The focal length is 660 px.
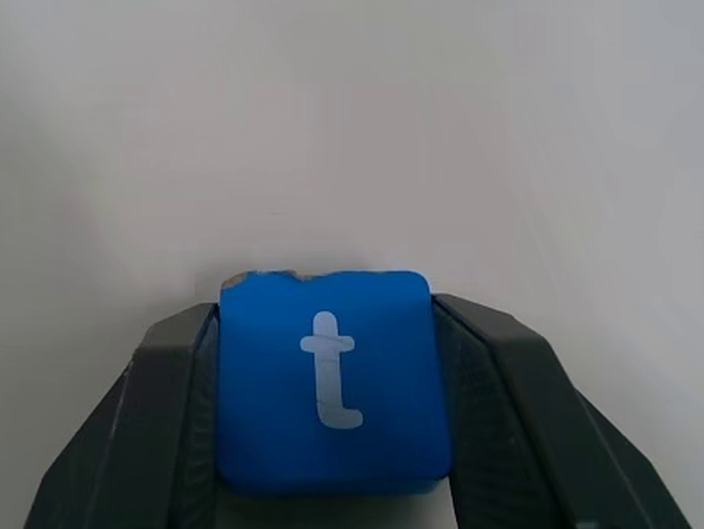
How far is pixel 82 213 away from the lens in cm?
10.5

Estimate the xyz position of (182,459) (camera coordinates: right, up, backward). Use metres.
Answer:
(-0.017, -0.019, -0.062)

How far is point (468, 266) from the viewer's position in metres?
0.115

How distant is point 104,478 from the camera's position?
0.059 m

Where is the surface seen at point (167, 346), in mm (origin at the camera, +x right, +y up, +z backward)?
(-21, -10, -74)

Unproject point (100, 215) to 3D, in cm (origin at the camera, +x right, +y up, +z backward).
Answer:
(-4.2, 0.8, -10.6)

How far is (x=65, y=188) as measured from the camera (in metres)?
0.107

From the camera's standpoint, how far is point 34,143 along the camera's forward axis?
110 mm

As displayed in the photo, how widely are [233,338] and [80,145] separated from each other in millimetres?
49

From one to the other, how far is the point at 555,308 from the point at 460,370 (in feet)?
0.117

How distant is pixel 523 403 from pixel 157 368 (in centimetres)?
3.9

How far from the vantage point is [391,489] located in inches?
3.37

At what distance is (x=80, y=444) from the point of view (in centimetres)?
6.3

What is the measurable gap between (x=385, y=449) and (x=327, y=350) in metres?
0.015

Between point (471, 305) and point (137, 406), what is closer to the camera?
point (137, 406)

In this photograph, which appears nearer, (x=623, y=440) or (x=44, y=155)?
(x=623, y=440)

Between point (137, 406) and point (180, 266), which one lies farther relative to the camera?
point (180, 266)

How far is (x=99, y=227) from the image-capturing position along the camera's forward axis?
10.5cm

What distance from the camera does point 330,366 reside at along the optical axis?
0.091 meters

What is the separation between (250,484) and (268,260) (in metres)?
0.039

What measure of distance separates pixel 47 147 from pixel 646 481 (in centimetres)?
10.1
